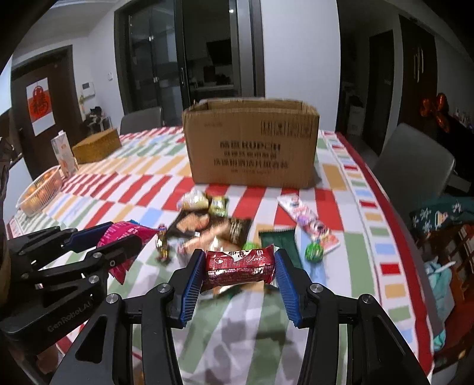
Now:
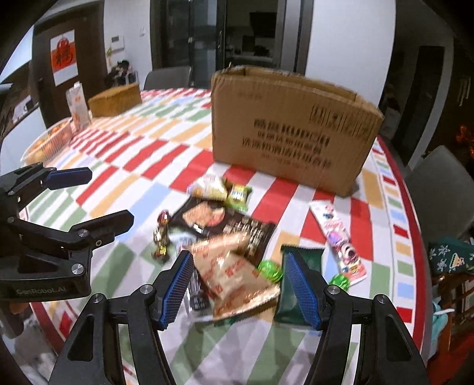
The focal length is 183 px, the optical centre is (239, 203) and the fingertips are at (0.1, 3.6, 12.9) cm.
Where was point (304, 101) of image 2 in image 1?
[253, 120]
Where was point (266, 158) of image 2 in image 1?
[235, 172]
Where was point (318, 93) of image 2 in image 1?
[262, 111]
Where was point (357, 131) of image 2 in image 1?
[300, 132]
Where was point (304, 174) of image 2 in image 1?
[268, 177]
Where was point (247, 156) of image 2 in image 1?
[220, 173]
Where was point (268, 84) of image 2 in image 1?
[224, 113]
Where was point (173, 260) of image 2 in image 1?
[174, 260]
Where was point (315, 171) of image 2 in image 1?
[277, 172]
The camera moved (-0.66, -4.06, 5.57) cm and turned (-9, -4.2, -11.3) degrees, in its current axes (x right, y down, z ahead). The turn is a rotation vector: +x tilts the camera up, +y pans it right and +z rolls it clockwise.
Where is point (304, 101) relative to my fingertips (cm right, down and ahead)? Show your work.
Match in image 1: (253, 120)
Lens distortion: too large to triangulate
Depth ≈ 18.2 cm
Right of the camera ≈ 7.6 cm
Down from the camera ≈ -12.1 cm
Offset = (right, down, depth) - fingertips = (7.6, -12.1, 18.2) - (0.1, 3.6, 12.9) = (7.5, -15.7, 5.3) cm
If I closed now, would that point be between the fingertips? no
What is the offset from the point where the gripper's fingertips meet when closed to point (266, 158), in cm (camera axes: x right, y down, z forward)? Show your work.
Match in image 1: (235, 172)
Lens distortion: small
With the camera's turn undone = (235, 172) rotated by (9, 4.2, 11.3) degrees = (258, 143)
Parallax in y = 143 - 158 = -15 px
Pixels from centre = 143 - 203 = -60 px
Depth = (focal length × move down - pixels from centre × move ahead) / parallax = (183 × (-4.06) - (-60) × 5.57) / (-15) = (-742.98 - (-334.2)) / (-15) = -408.78 / (-15) = 27.3 cm
Right of the camera ≈ 4.1 cm
Down from the camera ≈ -6.9 cm
Offset = (right, down, depth) - fingertips = (4.1, -6.9, 27.3) - (0.1, 3.6, 12.9) = (4.0, -10.5, 14.4) cm
If I closed now, would that point be between the fingertips? no
